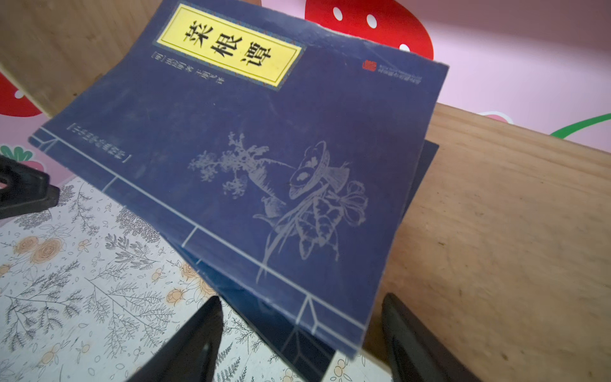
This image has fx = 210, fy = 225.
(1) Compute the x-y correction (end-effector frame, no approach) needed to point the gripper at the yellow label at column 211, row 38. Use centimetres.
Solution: left by 5.7 and up by 10.5
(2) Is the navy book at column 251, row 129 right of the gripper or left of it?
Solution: left
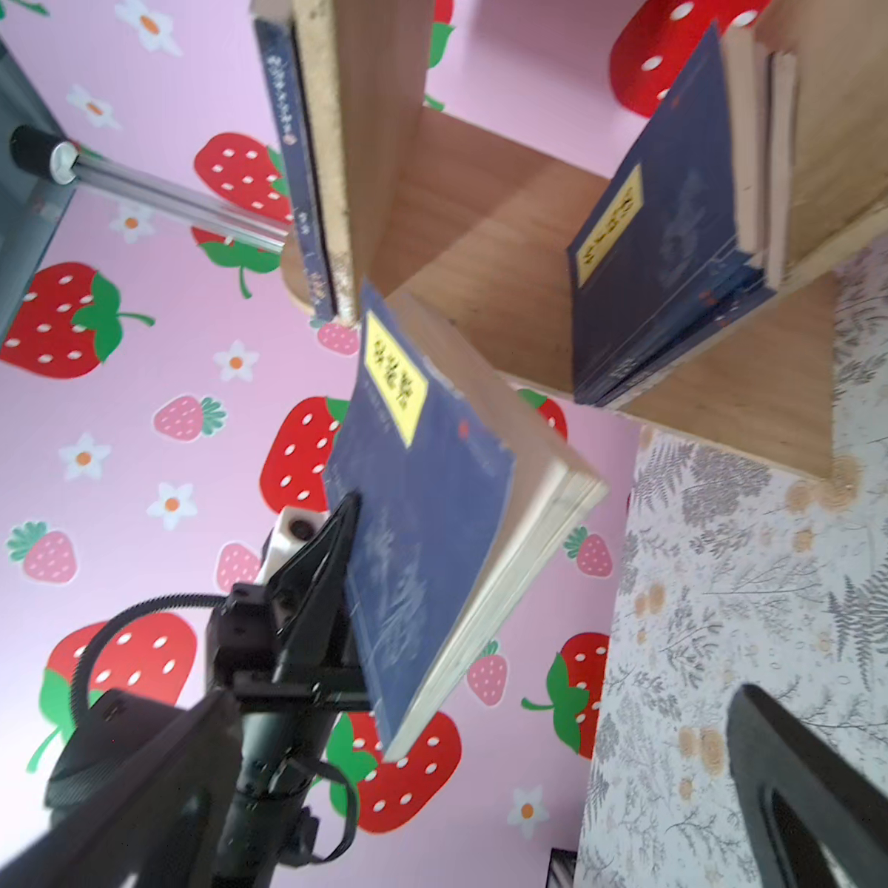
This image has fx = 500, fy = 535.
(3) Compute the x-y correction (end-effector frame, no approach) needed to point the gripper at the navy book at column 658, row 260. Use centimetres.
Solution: right by 9.7 and up by 4.4
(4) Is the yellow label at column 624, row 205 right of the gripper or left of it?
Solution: right
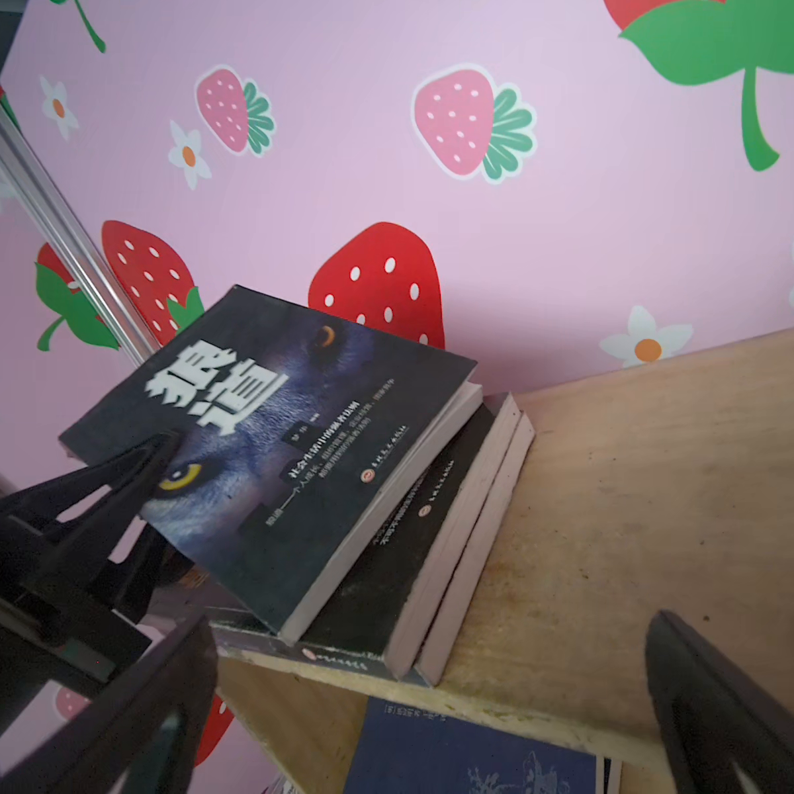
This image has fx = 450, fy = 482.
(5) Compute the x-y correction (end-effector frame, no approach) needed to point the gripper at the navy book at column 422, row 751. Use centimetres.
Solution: left by 0.8 and down by 27.1
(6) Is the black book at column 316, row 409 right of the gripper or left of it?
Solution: left
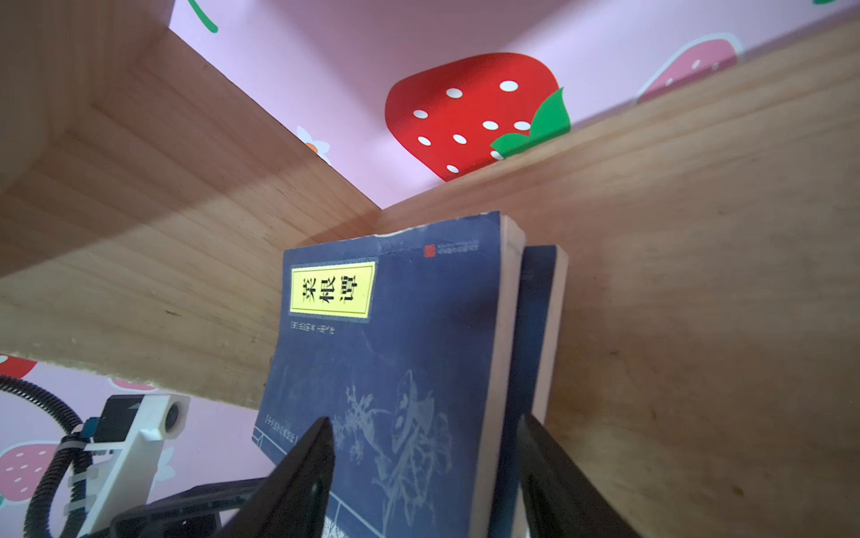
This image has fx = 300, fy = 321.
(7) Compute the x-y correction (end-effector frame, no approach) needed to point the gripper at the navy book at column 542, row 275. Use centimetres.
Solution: right by 4.6 and up by 3.0
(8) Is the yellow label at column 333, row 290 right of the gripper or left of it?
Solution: left
